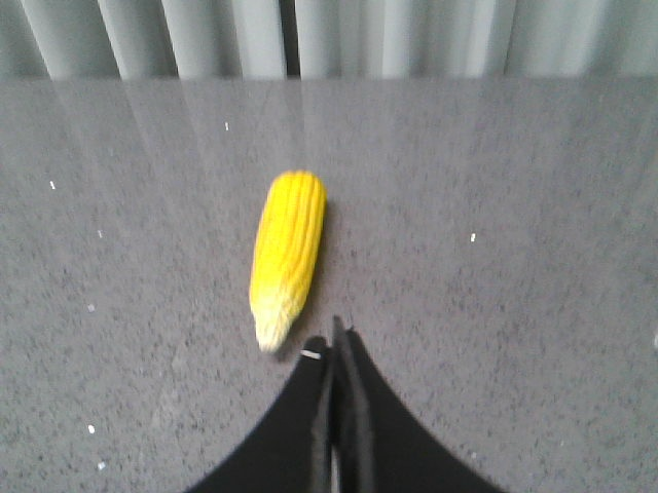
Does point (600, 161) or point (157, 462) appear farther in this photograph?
point (600, 161)

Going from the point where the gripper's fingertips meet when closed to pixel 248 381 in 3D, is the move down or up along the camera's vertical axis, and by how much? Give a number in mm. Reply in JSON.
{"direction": "down", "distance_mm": 67}

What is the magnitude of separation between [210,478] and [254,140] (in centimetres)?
53.8

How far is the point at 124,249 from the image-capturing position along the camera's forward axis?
445mm

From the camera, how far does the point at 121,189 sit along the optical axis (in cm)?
51.5

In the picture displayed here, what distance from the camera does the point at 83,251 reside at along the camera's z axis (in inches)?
17.49

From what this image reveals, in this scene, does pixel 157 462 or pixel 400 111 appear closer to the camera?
pixel 157 462

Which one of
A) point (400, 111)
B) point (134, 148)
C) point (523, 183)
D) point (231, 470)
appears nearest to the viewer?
point (231, 470)

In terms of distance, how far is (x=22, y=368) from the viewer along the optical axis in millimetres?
355

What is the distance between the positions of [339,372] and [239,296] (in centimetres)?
31.5

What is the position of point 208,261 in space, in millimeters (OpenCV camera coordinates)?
(-100, 23, 431)

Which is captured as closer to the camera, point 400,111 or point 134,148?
point 134,148

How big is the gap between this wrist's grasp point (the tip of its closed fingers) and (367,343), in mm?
251

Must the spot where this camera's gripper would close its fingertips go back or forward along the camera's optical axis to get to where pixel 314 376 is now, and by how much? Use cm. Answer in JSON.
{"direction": "back", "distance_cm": 2.5}

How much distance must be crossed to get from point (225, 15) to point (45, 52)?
0.25 meters

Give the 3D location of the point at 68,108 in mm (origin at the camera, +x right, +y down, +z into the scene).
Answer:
(-330, -162, 656)

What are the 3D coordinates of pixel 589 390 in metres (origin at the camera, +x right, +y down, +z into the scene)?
(0.170, 0.101, 0.329)

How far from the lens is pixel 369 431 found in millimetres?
74

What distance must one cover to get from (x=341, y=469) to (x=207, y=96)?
0.64m

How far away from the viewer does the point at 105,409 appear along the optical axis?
33.1 cm

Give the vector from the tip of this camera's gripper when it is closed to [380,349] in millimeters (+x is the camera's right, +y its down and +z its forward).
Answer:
(36, 49, 240)

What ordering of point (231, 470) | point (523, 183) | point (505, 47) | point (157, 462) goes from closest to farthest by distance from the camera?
point (231, 470) < point (157, 462) < point (523, 183) < point (505, 47)

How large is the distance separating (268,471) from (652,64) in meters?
0.78

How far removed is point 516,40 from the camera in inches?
26.46

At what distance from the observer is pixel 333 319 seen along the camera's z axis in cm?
37.8

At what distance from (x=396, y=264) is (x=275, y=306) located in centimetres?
12.3

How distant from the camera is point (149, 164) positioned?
548mm
